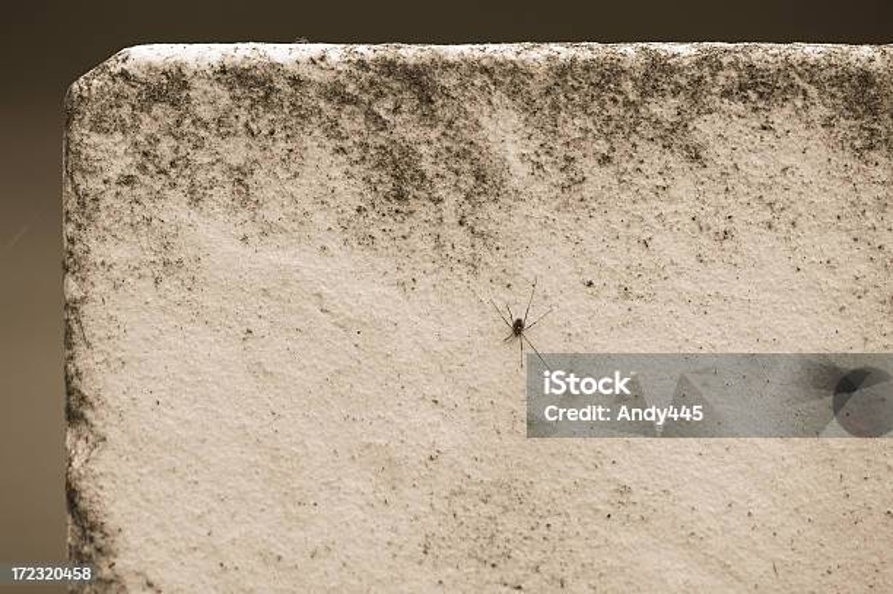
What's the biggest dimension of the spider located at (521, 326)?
about 2.9cm

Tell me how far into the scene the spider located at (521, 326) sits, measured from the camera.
about 38.1cm

